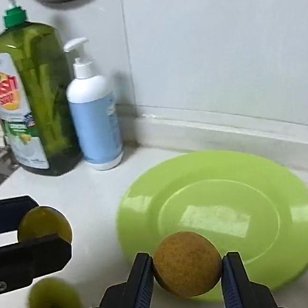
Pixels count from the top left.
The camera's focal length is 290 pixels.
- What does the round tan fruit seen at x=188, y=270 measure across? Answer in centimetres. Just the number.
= 2.9
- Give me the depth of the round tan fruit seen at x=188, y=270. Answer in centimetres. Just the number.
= 10.9
